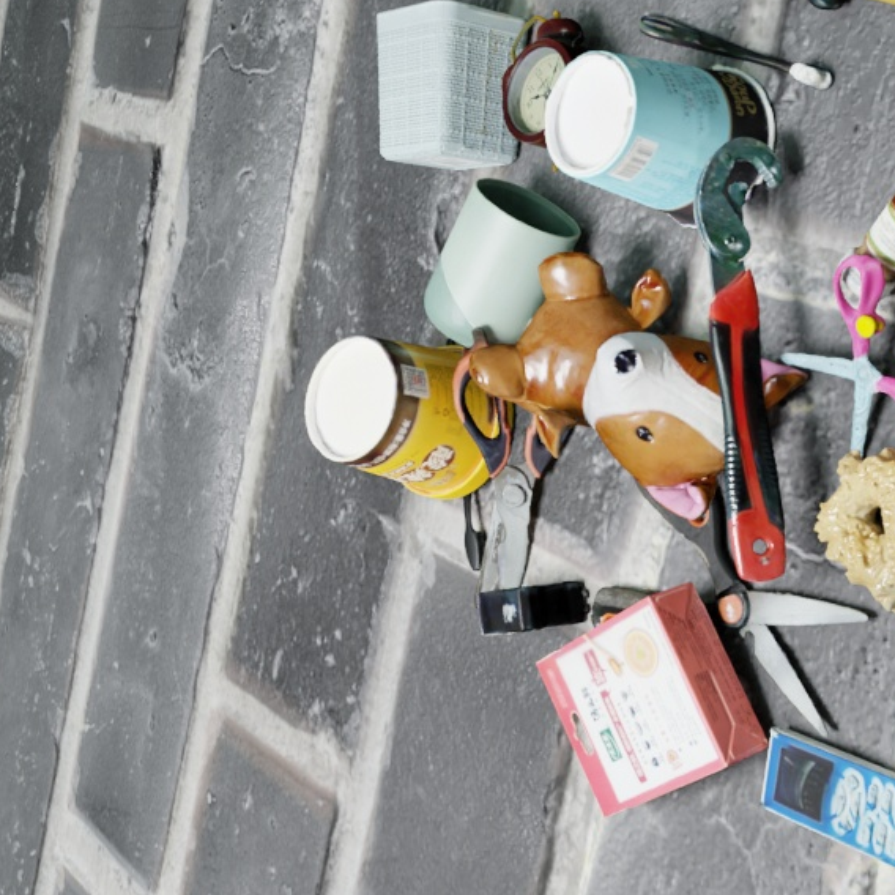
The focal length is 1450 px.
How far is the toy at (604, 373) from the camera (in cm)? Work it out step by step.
Opposite edges: (452, 380), (723, 463)
Actual size ≈ 18.1 cm
Size in the image = √((723 − 452)² + (463 − 380)²) = 283 px
Distance = focal length × actual size / size in the image = 1450 × 18.1 / 283 = 92.7 cm
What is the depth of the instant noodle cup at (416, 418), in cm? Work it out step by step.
Opposite edges: (303, 417), (496, 417)
Actual size ≈ 14.3 cm
Size in the image = 496 − 303 = 193 px
Distance = focal length × actual size / size in the image = 1450 × 14.3 / 193 = 107.4 cm
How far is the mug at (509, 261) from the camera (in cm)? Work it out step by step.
Opposite edges: (534, 191), (458, 344)
Actual size ≈ 12.4 cm
Size in the image = √((534 − 458)² + (344 − 191)²) = 171 px
Distance = focal length × actual size / size in the image = 1450 × 12.4 / 171 = 105.1 cm
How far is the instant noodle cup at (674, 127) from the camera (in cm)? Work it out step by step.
Opposite edges: (544, 137), (776, 137)
Actual size ≈ 14.8 cm
Size in the image = 776 − 544 = 232 px
Distance = focal length × actual size / size in the image = 1450 × 14.8 / 232 = 92.5 cm
